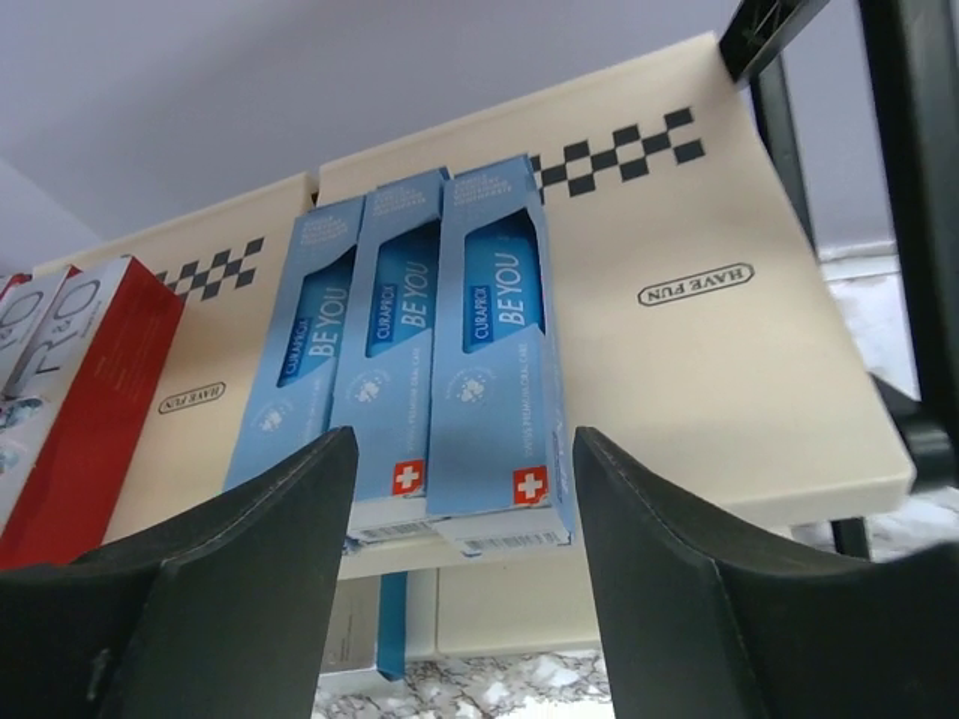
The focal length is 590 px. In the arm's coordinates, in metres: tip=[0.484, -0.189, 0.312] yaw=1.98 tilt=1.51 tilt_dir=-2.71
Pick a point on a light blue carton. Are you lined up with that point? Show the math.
Light blue carton: pixel (498, 498)
Spot straight below the gripper: (482, 473)
Offset right in the picture ~ 0.005 m
Offset up in the picture ~ -0.009 m
Picture right, in the arm's axes = (cos(yaw), sin(yaw)) = (cos(1.98), sin(1.98)) = (-0.398, 0.917)
Picture up, in the arm's axes = (-sin(yaw), cos(yaw)) = (-0.917, -0.398)
Move = offset right * picture right + offset up * picture up = 0.005 * (-0.398, 0.917) + (-0.009) * (-0.917, -0.398) = (0.006, 0.008) m
New position = tip + move = (0.484, -0.189) + (0.006, 0.008) = (0.490, -0.181) m
Distance to move = sqrt(0.006**2 + 0.008**2) = 0.010 m
Lined up (within 0.02 m)? 0.010 < 0.02, so yes
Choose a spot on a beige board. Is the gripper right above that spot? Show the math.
Beige board: pixel (237, 238)
Spot straight below the gripper: (482, 473)
Offset right in the picture ~ -0.166 m
Offset up in the picture ~ 0.194 m
Picture right, in the arm's axes = (cos(yaw), sin(yaw)) = (cos(1.98), sin(1.98)) = (-0.398, 0.917)
Picture up, in the arm's axes = (-sin(yaw), cos(yaw)) = (-0.917, -0.398)
Move = offset right * picture right + offset up * picture up = -0.166 * (-0.398, 0.917) + 0.194 * (-0.917, -0.398) = (-0.112, -0.229) m
New position = tip + move = (0.484, -0.189) + (-0.112, -0.229) = (0.372, -0.418) m
Distance to move = sqrt((-0.112)**2 + (-0.229)**2) = 0.255 m
Lined up (within 0.02 m)? 0.255 >= 0.02, so no
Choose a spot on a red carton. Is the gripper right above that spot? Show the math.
Red carton: pixel (87, 370)
Spot straight below the gripper: (482, 473)
Offset right in the picture ~ -0.189 m
Offset up in the picture ~ 0.081 m
Picture right, in the arm's axes = (cos(yaw), sin(yaw)) = (cos(1.98), sin(1.98)) = (-0.398, 0.917)
Picture up, in the arm's axes = (-sin(yaw), cos(yaw)) = (-0.917, -0.398)
Move = offset right * picture right + offset up * picture up = -0.189 * (-0.398, 0.917) + 0.081 * (-0.917, -0.398) = (0.001, -0.206) m
New position = tip + move = (0.484, -0.189) + (0.001, -0.206) = (0.485, -0.395) m
Distance to move = sqrt(0.001**2 + (-0.206)**2) = 0.206 m
Lined up (within 0.02 m)? 0.206 >= 0.02, so no
